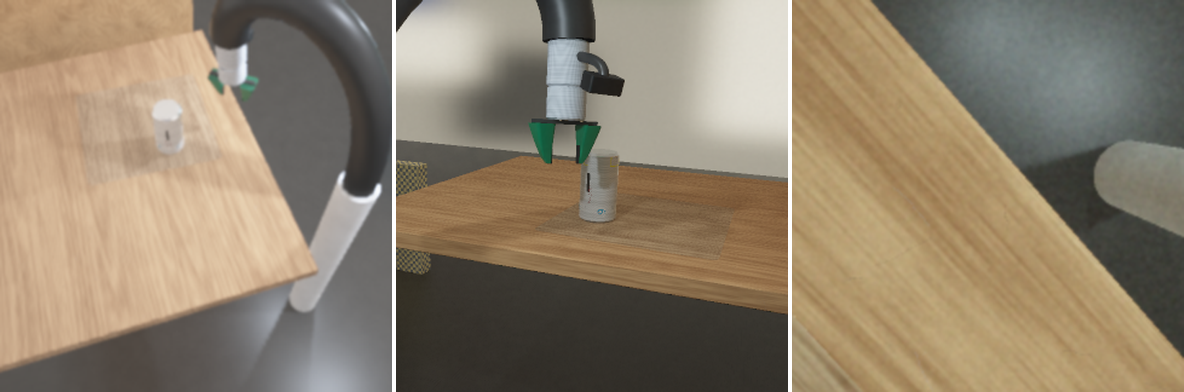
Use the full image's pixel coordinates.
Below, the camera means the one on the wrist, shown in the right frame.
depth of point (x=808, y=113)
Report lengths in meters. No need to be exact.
~0.22 meters
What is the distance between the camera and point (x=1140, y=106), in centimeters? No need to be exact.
~95 centimeters
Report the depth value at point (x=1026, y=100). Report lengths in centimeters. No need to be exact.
~93 centimeters
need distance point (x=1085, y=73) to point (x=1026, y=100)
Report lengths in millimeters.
~84 millimeters
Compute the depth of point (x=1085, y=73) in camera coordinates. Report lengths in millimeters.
~936 millimeters
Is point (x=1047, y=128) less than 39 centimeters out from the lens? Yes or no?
No
